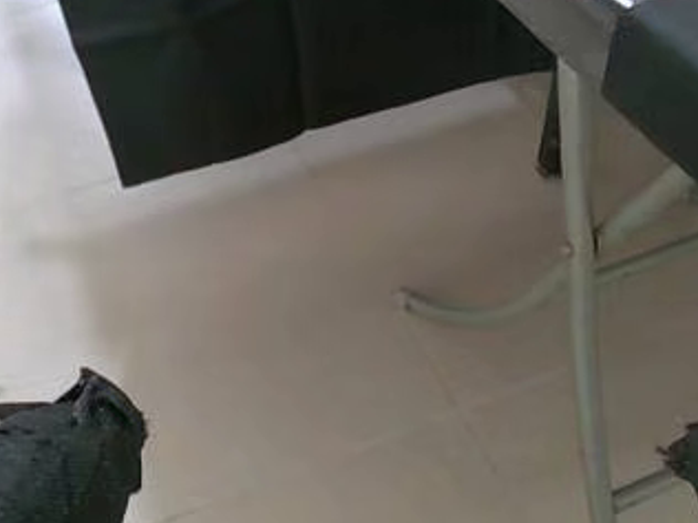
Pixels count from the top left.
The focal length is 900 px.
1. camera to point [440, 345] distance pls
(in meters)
1.016 m
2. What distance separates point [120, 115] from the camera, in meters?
0.964 m
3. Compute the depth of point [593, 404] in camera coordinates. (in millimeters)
688 mm
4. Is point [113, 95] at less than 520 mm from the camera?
Nope
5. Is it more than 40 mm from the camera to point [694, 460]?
Yep
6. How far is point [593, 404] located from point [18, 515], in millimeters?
661 mm
